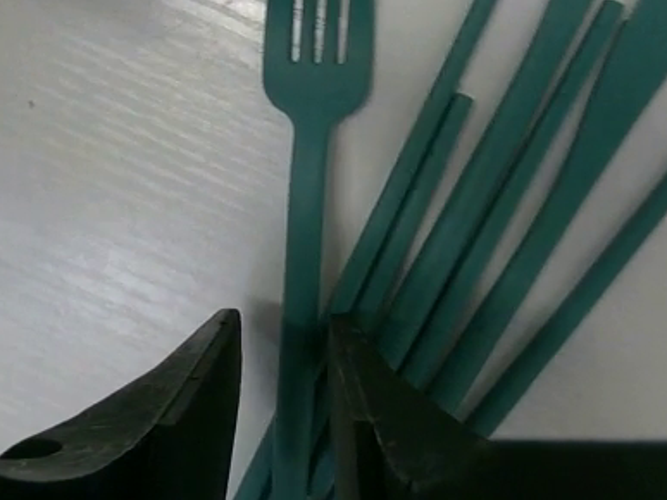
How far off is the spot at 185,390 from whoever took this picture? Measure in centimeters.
Close to 9.6 centimeters.

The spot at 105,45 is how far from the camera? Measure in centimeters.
Roughly 14.5 centimeters.

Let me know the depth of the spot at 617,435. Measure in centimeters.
I'd estimate 16.1 centimeters.

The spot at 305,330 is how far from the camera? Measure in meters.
The camera is 0.156 meters from the spot at 305,330.

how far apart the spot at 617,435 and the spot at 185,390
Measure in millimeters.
Estimated: 112 millimeters.

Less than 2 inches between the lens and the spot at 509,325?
nope

